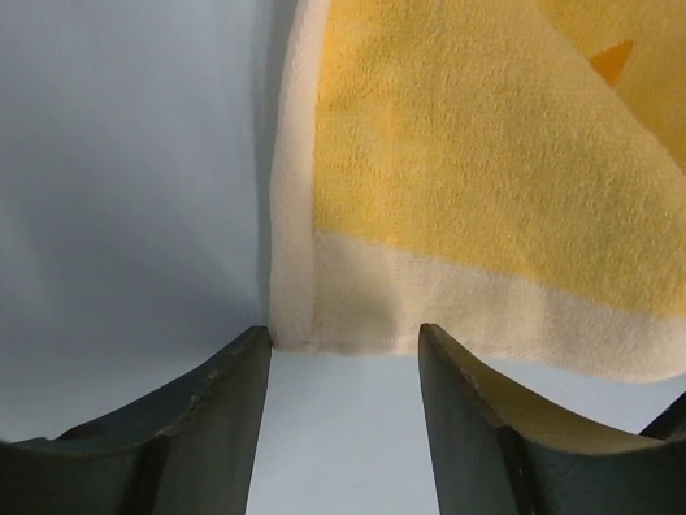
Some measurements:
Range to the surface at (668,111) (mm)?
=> 167mm
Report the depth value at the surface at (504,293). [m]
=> 0.175m
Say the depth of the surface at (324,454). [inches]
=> 7.3in
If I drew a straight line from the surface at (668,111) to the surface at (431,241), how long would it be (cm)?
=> 8.9cm
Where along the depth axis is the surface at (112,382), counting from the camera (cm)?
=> 13.8cm
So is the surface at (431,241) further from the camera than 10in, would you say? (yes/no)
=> no
